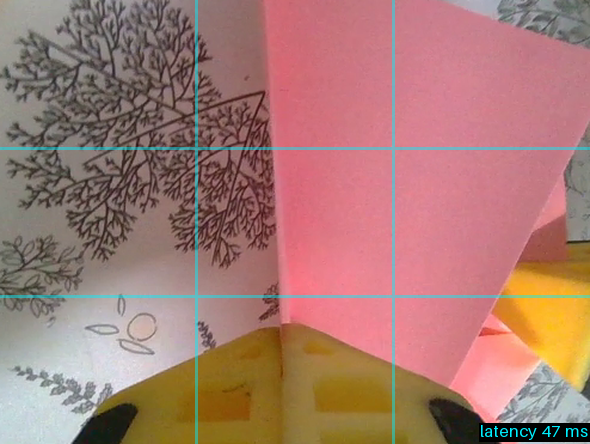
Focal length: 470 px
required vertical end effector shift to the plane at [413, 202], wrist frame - up by 1.1 centimeters
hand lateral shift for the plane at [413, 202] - right by 3.6 centimeters
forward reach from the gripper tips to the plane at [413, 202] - 4.1 centimeters
